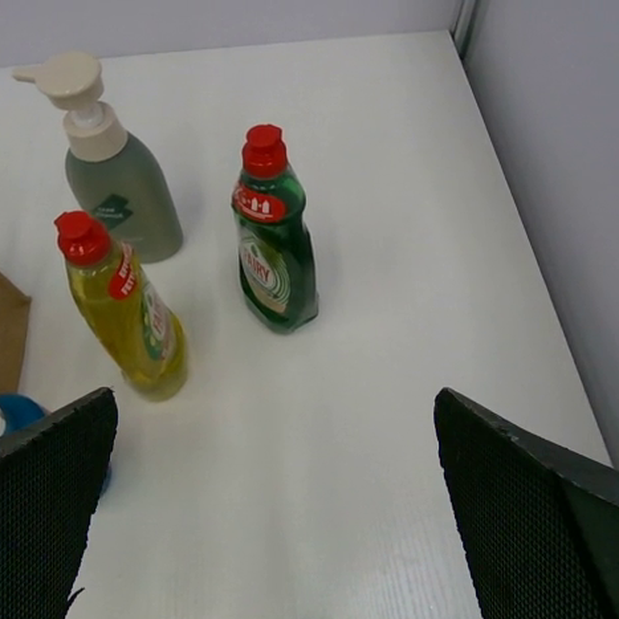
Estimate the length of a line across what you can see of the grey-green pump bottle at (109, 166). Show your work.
Physical span ≈ 20.5 cm
Edge pixels: (54, 57), (157, 260)
Apparent span = √((157 − 54)² + (260 − 57)²) = 228 px
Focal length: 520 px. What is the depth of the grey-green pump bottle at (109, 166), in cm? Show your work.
Depth = focal length × physical span ÷ apparent span = 520 × 20.5 ÷ 228 = 46.8 cm
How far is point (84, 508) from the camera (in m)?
0.124
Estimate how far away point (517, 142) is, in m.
0.604
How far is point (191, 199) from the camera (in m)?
0.582
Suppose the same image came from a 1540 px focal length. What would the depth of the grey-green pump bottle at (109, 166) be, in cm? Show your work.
Depth = focal length × physical span ÷ apparent span = 1540 × 20.5 ÷ 228 = 138.5 cm
